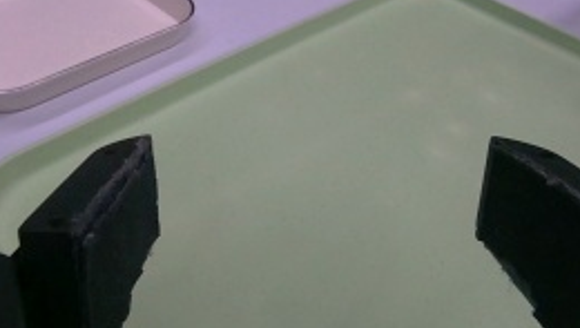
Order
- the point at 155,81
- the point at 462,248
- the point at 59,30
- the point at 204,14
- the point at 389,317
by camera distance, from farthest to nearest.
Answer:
the point at 204,14 → the point at 59,30 → the point at 155,81 → the point at 462,248 → the point at 389,317

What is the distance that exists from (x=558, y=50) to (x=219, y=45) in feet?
0.80

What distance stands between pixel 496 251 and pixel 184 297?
0.423 feet

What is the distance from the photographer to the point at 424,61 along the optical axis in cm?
32.3

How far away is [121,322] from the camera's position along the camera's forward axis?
0.08 m

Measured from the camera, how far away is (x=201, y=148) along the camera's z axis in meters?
0.24

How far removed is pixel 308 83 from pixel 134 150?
0.696 feet

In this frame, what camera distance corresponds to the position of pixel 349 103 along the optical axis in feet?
0.93

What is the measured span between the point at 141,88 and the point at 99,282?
22.5cm

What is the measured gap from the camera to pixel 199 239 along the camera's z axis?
8.22 inches

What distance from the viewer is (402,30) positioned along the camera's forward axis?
0.35 m

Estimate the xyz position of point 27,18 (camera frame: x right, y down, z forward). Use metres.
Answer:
(-0.177, -0.098, 0.314)

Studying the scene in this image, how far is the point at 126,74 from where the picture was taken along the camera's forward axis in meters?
0.28

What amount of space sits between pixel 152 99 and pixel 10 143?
2.92 inches

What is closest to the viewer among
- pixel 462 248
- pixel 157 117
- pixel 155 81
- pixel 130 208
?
pixel 130 208

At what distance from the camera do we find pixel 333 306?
0.20 meters

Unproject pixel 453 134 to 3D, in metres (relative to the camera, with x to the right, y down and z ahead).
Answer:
(0.092, -0.017, 0.275)

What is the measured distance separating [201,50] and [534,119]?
0.691 feet

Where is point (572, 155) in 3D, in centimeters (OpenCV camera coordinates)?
(15.9, -0.5, 27.6)

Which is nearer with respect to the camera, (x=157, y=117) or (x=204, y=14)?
(x=157, y=117)

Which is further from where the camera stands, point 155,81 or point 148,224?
point 155,81

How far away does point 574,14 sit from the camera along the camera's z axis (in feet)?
1.32

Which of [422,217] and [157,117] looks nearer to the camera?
[422,217]
